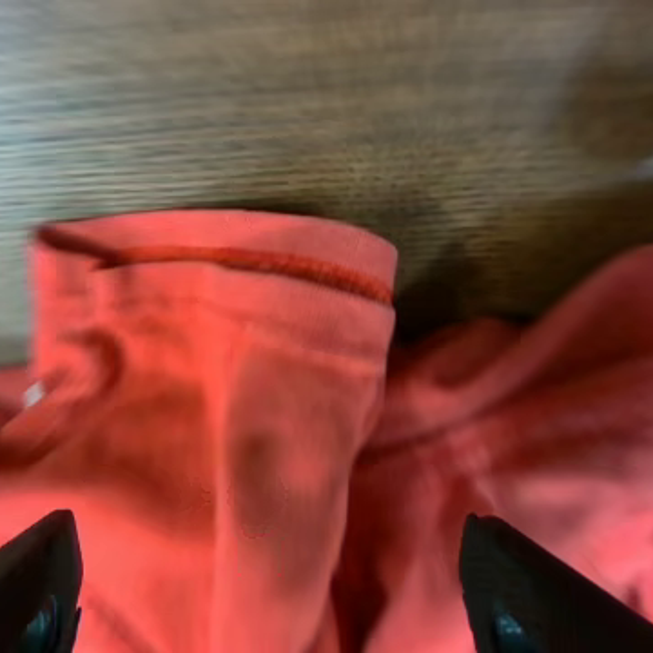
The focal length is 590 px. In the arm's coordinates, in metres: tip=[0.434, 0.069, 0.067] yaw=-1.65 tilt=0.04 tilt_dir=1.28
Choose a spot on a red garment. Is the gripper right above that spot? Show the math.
Red garment: pixel (271, 477)
Spot straight below the gripper: (291, 386)
Gap right in the picture ≈ -0.004 m
Gap up in the picture ≈ -0.020 m
Picture right, in the arm's axes = (cos(yaw), sin(yaw)) = (cos(-1.65), sin(-1.65)) = (-0.079, -0.997)
Picture up, in the arm's axes = (-sin(yaw), cos(yaw)) = (0.997, -0.079)
Move = gap right · picture right + gap up · picture up = -0.004 · (-0.079, -0.997) + (-0.020) · (0.997, -0.079) = (-0.020, 0.006) m
Target = tip + move = (0.434, 0.069) + (-0.020, 0.006) = (0.414, 0.075) m
Length of the move = √((-0.020)² + 0.006²) = 0.021 m
Lined up (within 0.02 m)? 0.021 ≥ 0.02, so no
